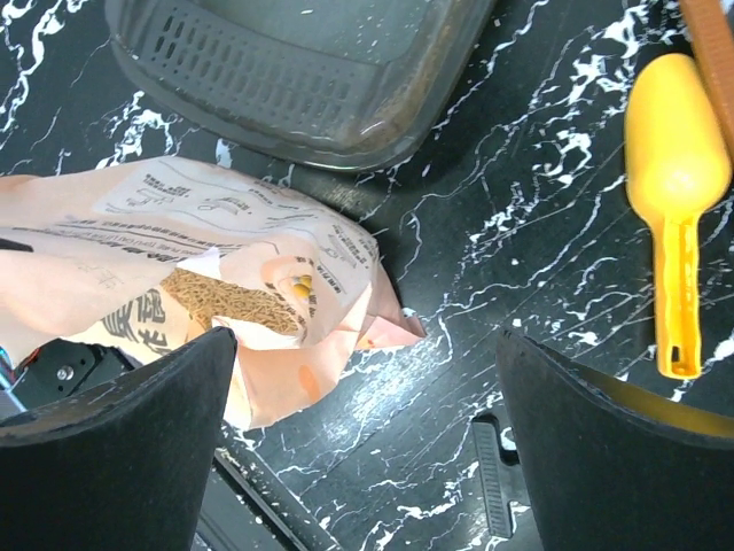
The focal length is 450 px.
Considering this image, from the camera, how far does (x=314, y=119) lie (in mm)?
296

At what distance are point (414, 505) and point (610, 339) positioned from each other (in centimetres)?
21.7

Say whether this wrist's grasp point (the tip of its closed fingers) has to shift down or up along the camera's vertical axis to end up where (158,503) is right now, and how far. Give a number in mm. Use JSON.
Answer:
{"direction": "down", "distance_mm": 28}

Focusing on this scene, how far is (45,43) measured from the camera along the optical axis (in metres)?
0.427

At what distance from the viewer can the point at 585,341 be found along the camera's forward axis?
1.158 ft

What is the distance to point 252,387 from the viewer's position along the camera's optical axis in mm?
201

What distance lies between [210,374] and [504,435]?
30.9 centimetres

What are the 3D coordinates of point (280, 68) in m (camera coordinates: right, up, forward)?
(-0.061, 0.143, 0.300)

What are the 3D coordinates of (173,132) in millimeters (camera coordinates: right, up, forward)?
(-181, 135, 409)

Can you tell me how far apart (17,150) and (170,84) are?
0.249 m

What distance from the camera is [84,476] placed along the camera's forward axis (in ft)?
0.232

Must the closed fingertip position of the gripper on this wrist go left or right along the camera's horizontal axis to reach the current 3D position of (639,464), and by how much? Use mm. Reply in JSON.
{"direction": "right", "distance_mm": 45}

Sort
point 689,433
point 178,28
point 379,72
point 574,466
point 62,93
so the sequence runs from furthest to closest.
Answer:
point 62,93 → point 178,28 → point 379,72 → point 574,466 → point 689,433

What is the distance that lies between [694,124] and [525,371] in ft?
0.926

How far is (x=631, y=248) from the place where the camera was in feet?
1.118

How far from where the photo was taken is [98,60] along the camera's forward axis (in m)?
0.418

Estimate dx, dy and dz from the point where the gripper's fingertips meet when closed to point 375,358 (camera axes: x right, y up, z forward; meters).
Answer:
(0.005, -0.048, 0.239)

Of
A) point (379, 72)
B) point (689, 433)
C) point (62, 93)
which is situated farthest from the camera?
point (62, 93)

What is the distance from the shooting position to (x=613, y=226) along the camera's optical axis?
34.2 centimetres

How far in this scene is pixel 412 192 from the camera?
37.0 centimetres

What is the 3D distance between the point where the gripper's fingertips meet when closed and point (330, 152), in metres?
0.186

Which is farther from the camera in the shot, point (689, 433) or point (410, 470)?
point (410, 470)

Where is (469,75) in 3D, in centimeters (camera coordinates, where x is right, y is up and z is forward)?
(7.8, 16.2, 35.4)

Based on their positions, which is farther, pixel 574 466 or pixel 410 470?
pixel 410 470

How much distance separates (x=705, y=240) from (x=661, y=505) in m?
0.340

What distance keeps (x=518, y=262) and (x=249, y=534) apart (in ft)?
1.164

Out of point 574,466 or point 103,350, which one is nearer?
point 574,466
